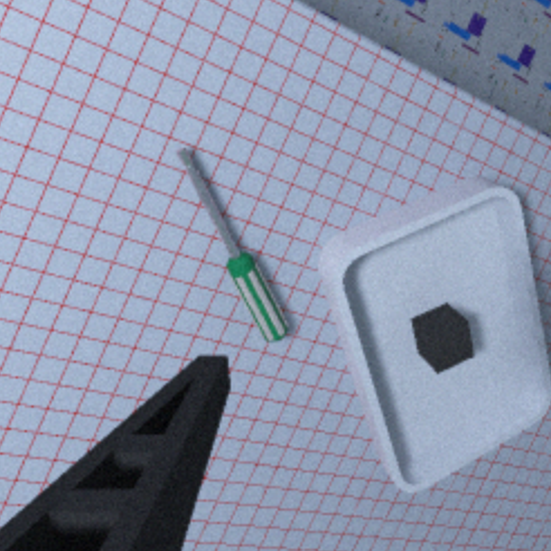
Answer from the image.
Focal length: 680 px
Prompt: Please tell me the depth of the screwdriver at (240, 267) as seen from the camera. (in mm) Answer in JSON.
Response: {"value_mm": 421}

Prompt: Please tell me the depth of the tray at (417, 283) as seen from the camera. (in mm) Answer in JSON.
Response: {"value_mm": 480}

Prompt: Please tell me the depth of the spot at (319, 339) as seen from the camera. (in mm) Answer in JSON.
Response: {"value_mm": 478}

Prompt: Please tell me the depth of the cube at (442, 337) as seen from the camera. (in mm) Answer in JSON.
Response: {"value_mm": 466}

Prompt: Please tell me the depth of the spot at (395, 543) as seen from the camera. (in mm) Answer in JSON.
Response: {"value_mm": 576}

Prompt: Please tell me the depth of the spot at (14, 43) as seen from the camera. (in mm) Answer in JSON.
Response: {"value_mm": 357}

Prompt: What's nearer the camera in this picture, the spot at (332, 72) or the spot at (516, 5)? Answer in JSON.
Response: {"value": "spot at (332, 72)"}

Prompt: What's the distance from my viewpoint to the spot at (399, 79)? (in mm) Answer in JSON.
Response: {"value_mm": 418}

